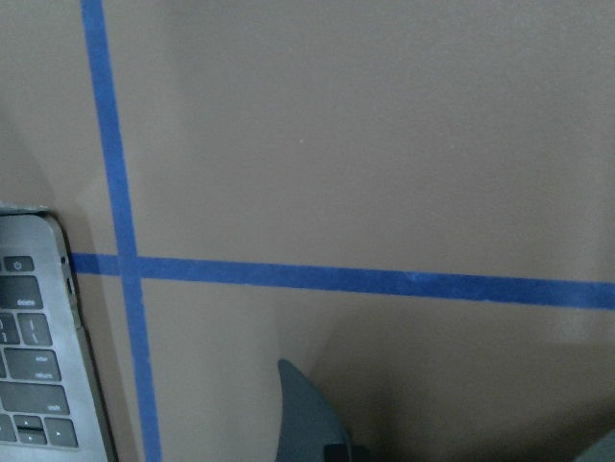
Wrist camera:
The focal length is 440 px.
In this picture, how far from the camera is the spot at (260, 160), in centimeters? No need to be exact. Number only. 17
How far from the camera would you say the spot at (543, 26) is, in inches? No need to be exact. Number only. 5
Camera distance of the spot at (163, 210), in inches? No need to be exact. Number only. 7
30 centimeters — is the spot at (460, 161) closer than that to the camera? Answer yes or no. yes
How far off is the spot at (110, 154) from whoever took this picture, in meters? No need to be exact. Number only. 0.19
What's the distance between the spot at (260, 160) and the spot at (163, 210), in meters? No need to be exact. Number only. 0.05
